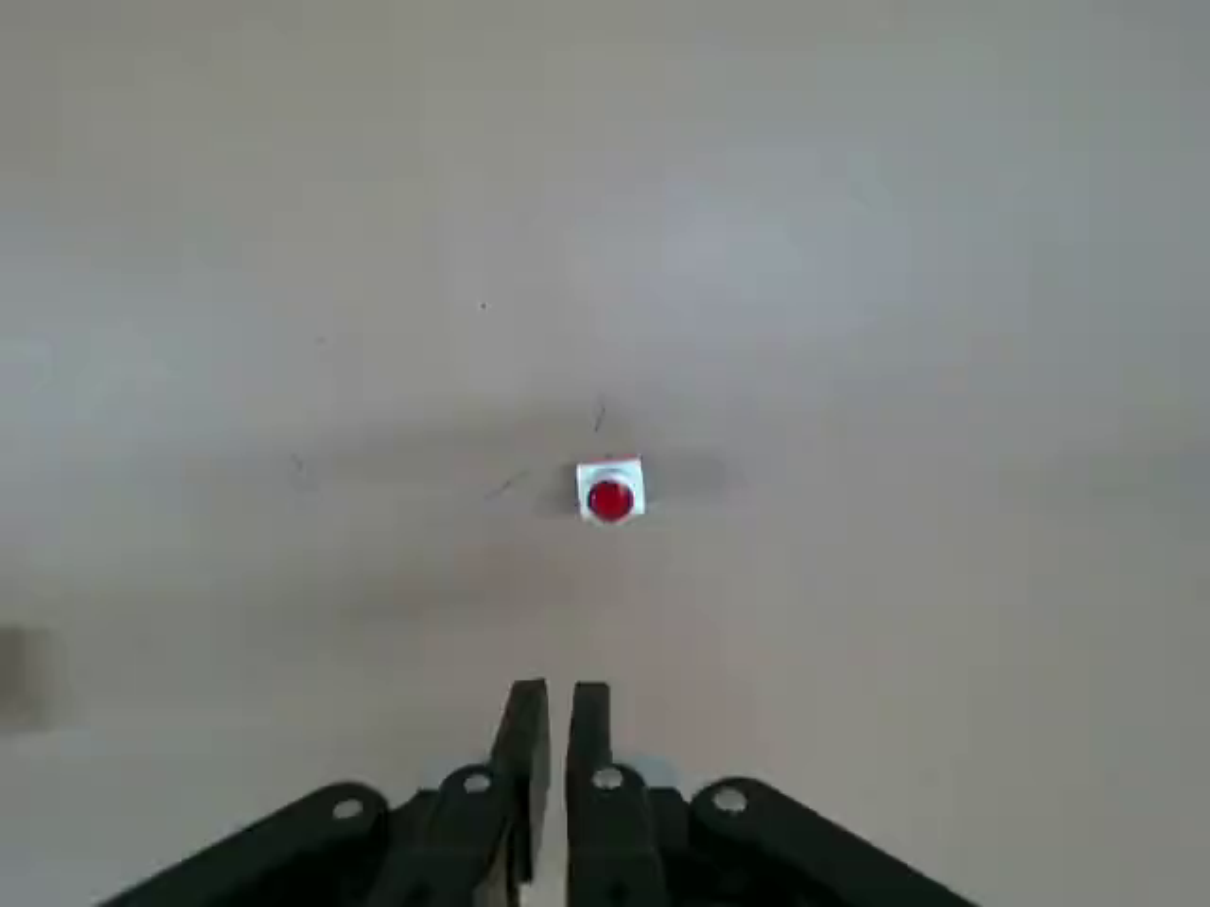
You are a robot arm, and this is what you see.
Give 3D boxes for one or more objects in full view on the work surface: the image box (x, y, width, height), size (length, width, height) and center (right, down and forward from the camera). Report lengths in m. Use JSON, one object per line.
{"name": "white red push button", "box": [577, 457, 68, 68], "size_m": [0.035, 0.029, 0.079], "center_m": [0.003, 0.018, 0.423]}

